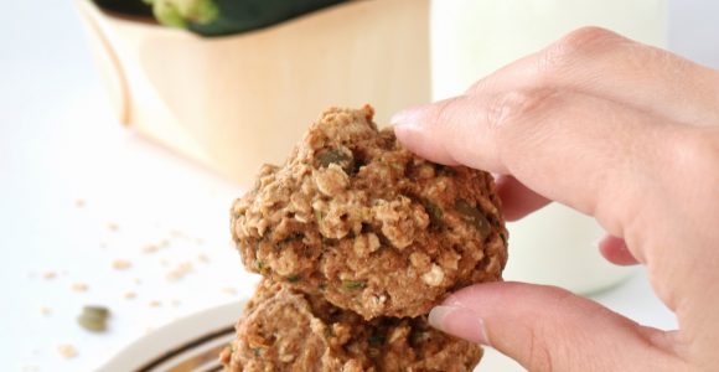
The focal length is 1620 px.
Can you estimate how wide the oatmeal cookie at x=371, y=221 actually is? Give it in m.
Width-wise, the oatmeal cookie at x=371, y=221 comes in at 0.060m.
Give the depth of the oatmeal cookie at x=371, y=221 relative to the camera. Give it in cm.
The camera is separated from the oatmeal cookie at x=371, y=221 by 35.6cm.
